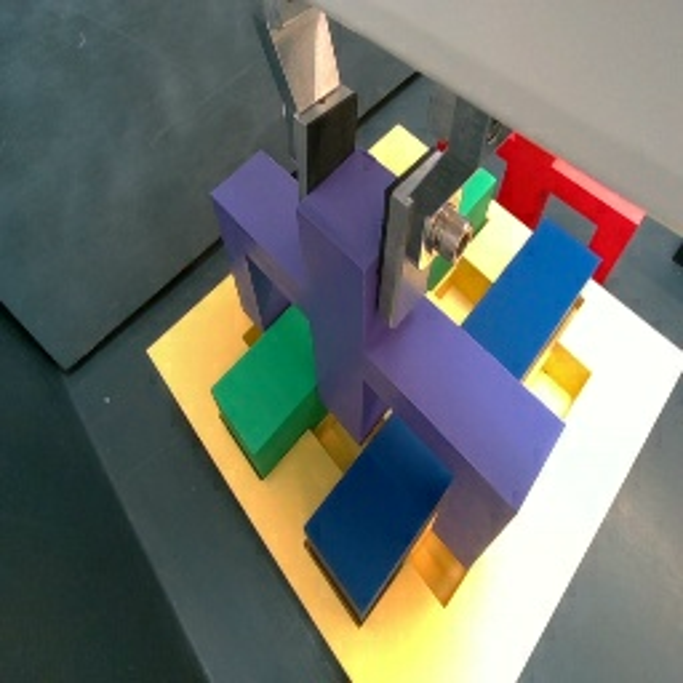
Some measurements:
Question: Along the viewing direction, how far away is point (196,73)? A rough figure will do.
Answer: Point (196,73) sits about 0.33m away.

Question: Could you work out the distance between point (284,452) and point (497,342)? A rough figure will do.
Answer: Close to 0.12m.

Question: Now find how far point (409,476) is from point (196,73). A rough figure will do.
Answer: That's roughly 0.29m.

